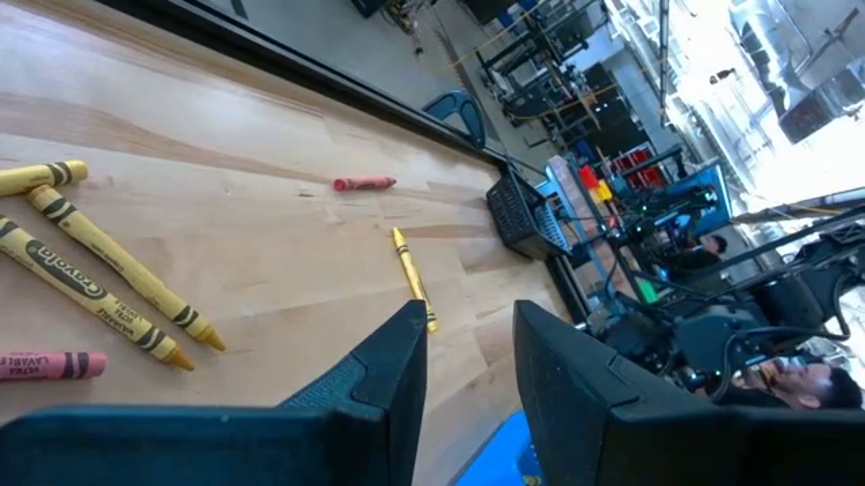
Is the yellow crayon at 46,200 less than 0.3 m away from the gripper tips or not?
yes
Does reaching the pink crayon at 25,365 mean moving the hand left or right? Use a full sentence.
With respect to the fingers, the pink crayon at 25,365 is located on the left.
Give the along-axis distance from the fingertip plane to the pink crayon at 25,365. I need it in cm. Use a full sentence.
Looking down the gripper's axis, the fingertips are behind the pink crayon at 25,365 by 1.9 cm.
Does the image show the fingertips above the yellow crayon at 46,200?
No.
